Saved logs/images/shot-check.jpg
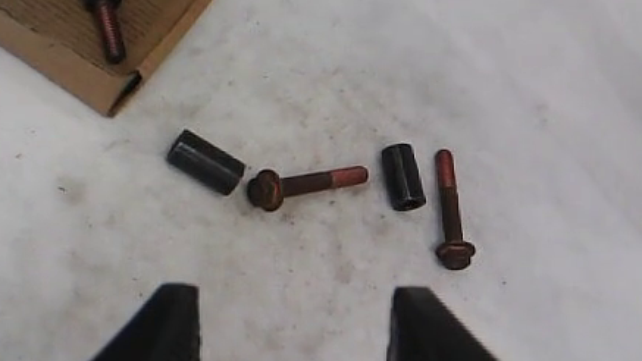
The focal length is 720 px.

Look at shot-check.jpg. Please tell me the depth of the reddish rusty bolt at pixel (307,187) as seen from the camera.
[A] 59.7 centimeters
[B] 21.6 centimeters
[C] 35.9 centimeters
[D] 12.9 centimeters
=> C
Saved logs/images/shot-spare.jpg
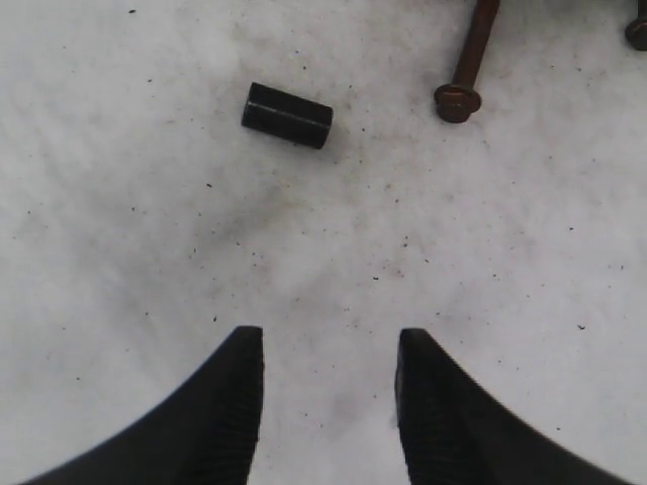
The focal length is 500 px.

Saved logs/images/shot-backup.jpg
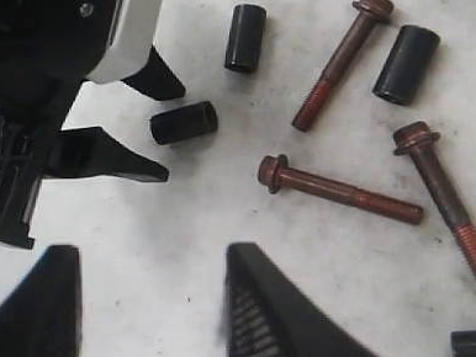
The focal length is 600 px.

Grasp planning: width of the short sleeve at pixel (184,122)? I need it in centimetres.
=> 1.8 centimeters
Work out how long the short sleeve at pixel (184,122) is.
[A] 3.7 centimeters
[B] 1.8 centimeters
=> A
